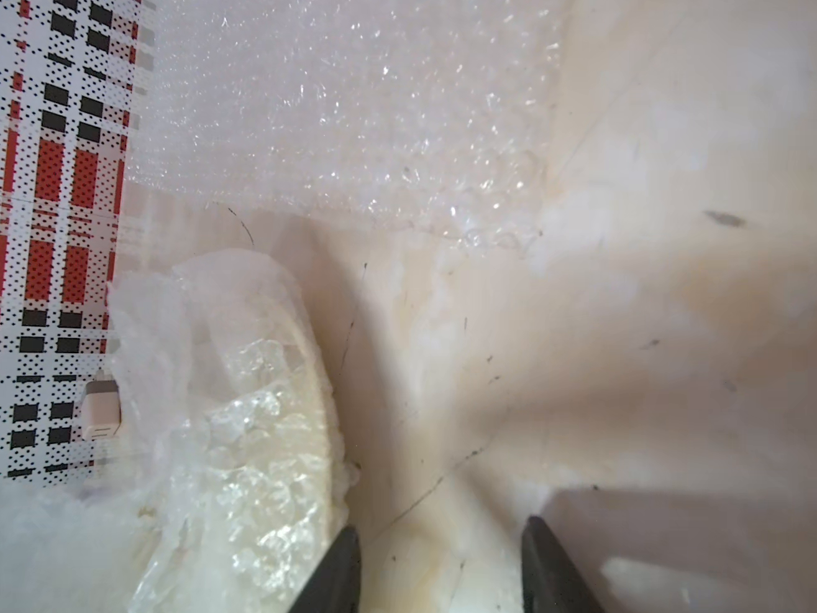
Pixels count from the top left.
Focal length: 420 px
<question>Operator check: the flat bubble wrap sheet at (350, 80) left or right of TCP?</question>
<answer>Left.</answer>
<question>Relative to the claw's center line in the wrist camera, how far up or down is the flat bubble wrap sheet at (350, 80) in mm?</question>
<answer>Up by 93 mm.</answer>
